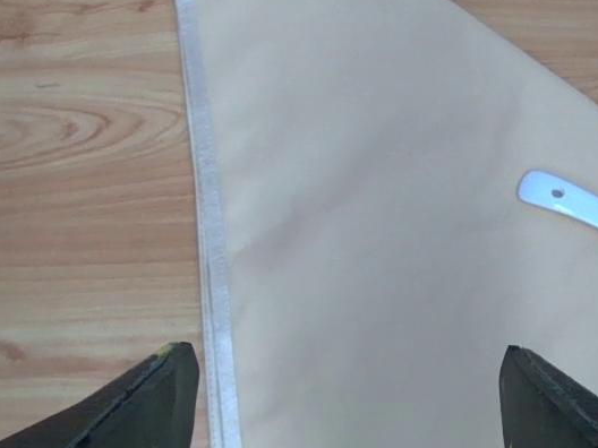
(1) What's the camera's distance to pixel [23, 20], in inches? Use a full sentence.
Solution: Pixel [23, 20] sits 15.8 inches from the camera.
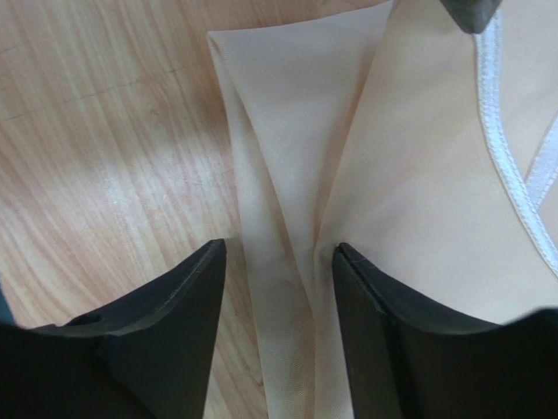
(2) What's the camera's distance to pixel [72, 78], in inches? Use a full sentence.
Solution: Pixel [72, 78] sits 5.8 inches from the camera.
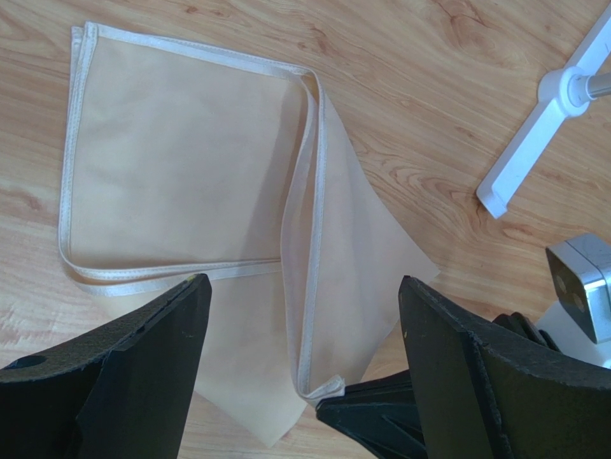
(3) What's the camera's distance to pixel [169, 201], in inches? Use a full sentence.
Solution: Pixel [169, 201] sits 12.8 inches from the camera.
